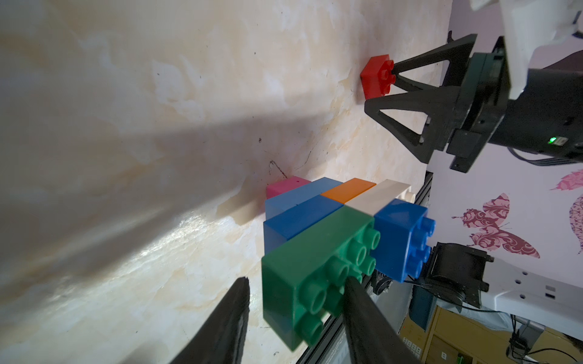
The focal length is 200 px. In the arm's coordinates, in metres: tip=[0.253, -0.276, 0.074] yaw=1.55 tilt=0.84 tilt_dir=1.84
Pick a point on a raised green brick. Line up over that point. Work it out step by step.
Raised green brick: pixel (315, 271)
Spot straight below the gripper: (293, 290)
Error right in the picture ≈ -0.005 m (measured parallel to the ground, though from here the point appears right of the landing spot)
Error up in the picture ≈ 0.021 m
Picture right, in the arm's axes = (cos(yaw), sin(yaw)) = (cos(1.55), sin(1.55)) = (0.021, 1.000)
Picture up, in the arm's axes = (-sin(yaw), cos(yaw)) = (-1.000, 0.021)
Move = error right · picture right + error up · picture up = -0.005 · (0.021, 1.000) + 0.021 · (-1.000, 0.021) = (-0.021, -0.005) m
Target = tip + move = (0.253, -0.276) + (-0.021, -0.005) = (0.232, -0.281) m
Length of the move = √((-0.021)² + (-0.005)²) = 0.022 m
Lined up before moving (within 0.02 m)? 0.022 ≥ 0.02, so no
